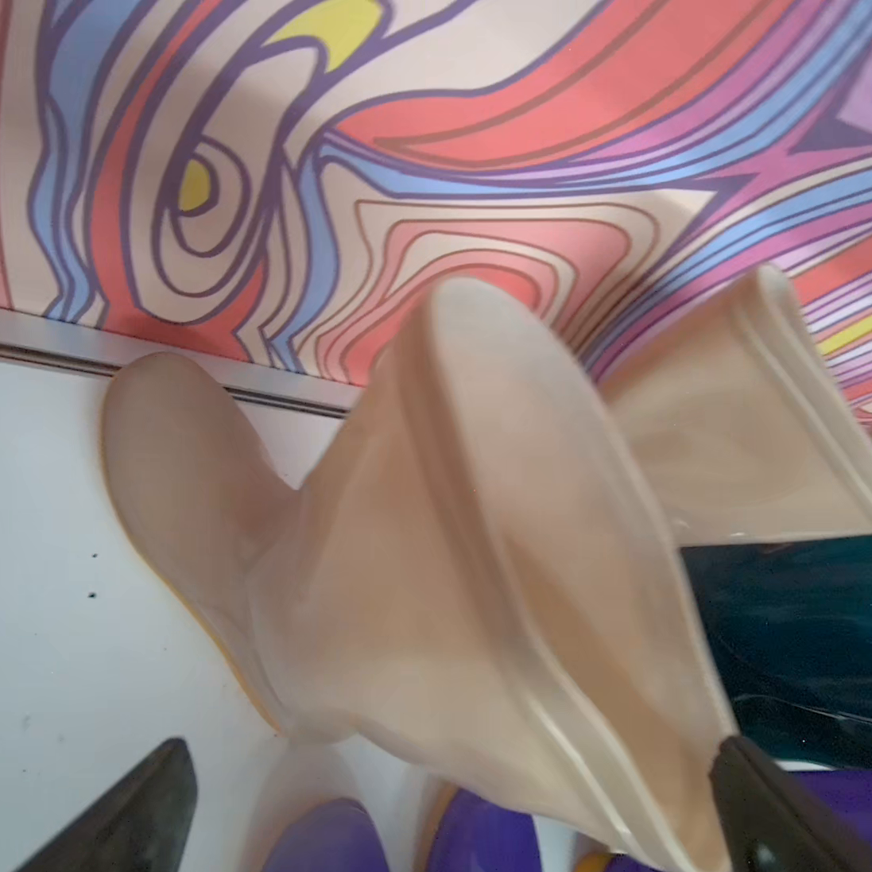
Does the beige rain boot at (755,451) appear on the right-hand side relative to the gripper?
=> yes
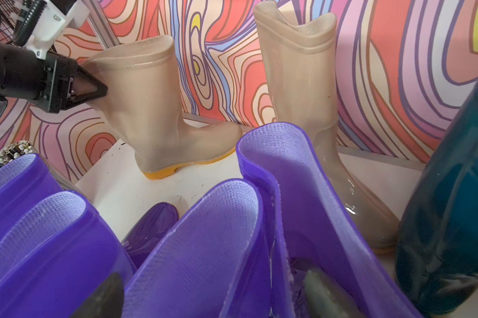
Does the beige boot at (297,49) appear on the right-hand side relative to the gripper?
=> yes
